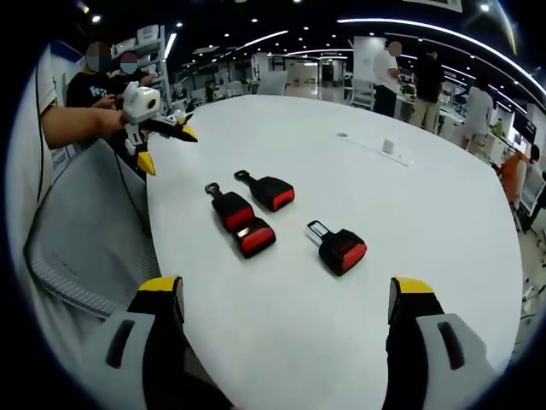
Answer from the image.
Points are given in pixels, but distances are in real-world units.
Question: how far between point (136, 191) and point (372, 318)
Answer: My estimate is 0.552 meters.

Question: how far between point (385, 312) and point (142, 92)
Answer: My estimate is 0.526 meters.

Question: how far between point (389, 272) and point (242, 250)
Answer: My estimate is 0.202 meters.

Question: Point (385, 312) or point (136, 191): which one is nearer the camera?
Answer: Point (385, 312) sits closer.

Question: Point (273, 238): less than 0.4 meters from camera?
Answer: Yes

